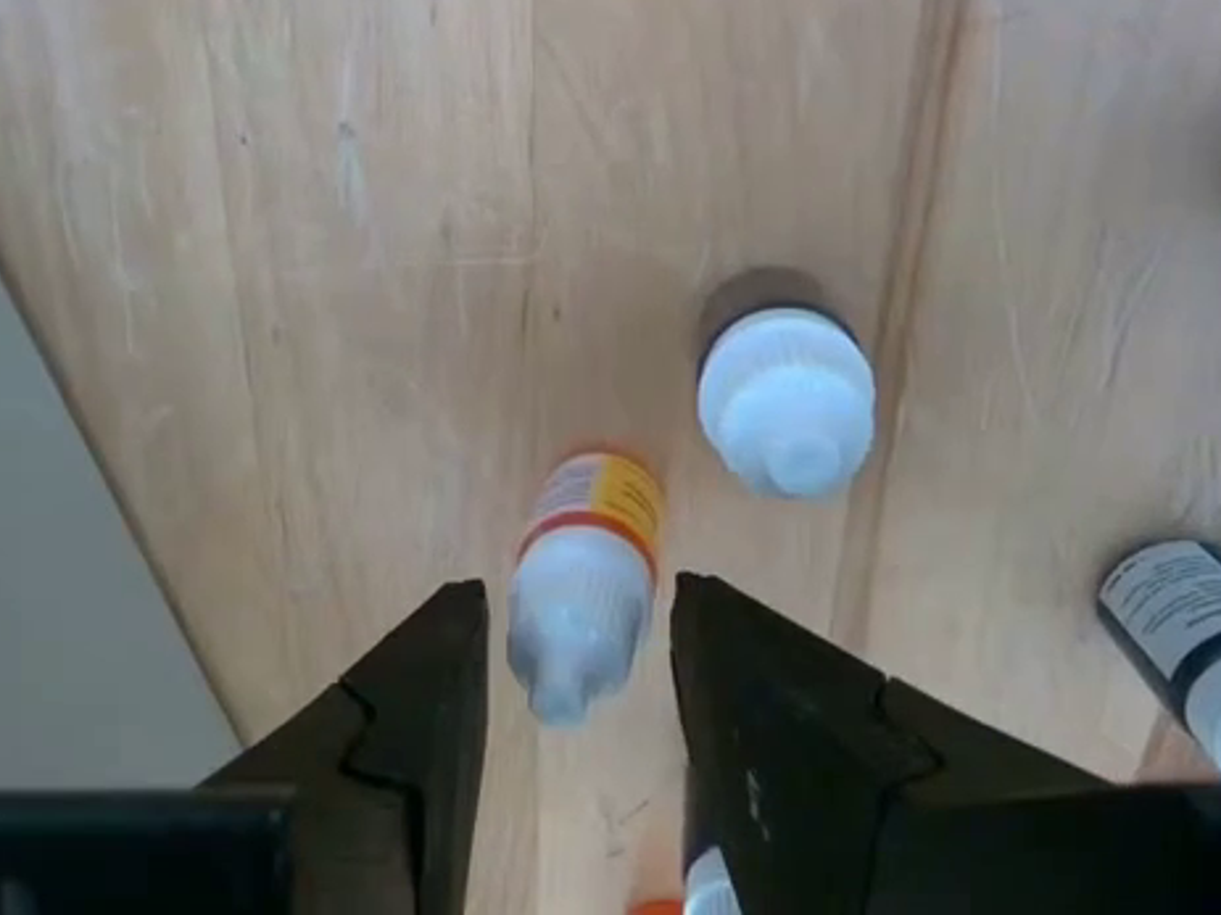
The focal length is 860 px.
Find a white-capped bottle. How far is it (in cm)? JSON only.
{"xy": [789, 402], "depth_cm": 8.0}
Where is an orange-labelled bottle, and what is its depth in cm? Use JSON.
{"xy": [578, 586], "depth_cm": 9.6}
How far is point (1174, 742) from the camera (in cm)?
12.5
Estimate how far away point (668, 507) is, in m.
0.128
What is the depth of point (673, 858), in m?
0.153
